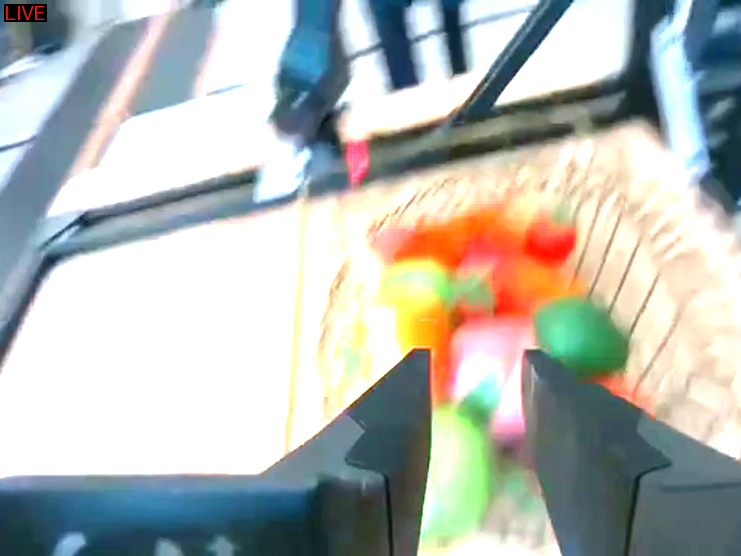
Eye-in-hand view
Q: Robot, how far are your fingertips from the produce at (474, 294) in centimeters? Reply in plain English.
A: Straight-line range from the fingertips to the produce at (474, 294): 23.7 centimetres.
